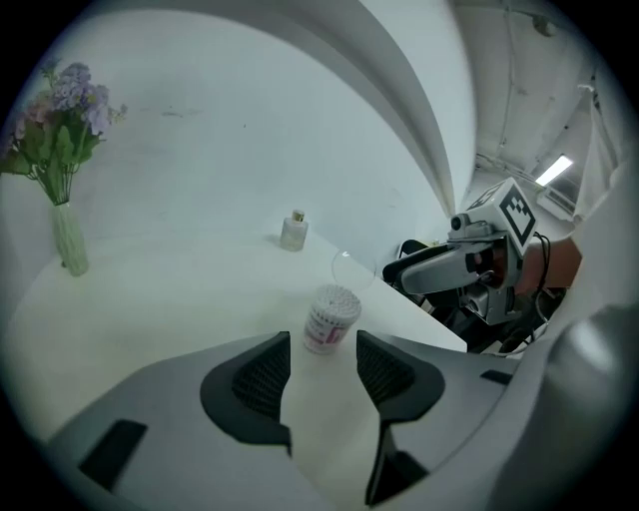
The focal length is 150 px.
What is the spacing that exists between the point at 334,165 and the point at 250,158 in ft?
0.984

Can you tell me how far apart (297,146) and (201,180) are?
0.279 metres

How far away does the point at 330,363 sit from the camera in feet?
0.543

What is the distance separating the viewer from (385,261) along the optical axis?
131.6cm

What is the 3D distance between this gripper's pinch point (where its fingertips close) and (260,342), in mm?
53

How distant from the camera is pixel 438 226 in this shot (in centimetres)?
218.1

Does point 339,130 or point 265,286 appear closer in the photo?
point 265,286

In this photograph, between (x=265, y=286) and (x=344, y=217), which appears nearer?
(x=265, y=286)

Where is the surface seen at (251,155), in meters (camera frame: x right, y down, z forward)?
(-0.181, -0.262, 0.328)

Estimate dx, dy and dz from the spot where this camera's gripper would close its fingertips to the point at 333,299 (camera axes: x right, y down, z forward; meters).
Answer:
(0.006, -0.005, 0.050)

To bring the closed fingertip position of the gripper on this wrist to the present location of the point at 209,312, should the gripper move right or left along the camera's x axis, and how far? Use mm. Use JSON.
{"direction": "left", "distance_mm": 161}

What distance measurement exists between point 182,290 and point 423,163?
1.446 metres

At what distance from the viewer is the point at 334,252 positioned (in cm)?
47.5

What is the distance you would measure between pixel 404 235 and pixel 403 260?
1.322 m

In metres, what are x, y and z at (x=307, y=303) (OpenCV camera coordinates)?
(-0.024, 0.082, 0.249)

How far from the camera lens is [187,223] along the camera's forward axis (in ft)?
0.999

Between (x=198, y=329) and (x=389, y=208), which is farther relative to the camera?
(x=389, y=208)

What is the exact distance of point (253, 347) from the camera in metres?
0.080

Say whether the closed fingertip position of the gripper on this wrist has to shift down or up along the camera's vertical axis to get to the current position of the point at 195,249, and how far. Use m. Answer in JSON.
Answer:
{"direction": "up", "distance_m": 0.068}

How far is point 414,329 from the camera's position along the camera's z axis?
0.250 m

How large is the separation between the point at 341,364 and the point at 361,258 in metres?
0.862

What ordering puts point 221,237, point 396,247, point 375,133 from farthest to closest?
point 396,247 → point 375,133 → point 221,237

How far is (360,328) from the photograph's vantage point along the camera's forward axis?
22.9 cm

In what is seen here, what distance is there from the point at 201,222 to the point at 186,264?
160 millimetres

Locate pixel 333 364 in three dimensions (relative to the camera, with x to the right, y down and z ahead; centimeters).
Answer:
(1.6, 13.7, 16.5)

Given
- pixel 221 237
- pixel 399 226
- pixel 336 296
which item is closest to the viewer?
pixel 336 296

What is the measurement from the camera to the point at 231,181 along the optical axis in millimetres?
331
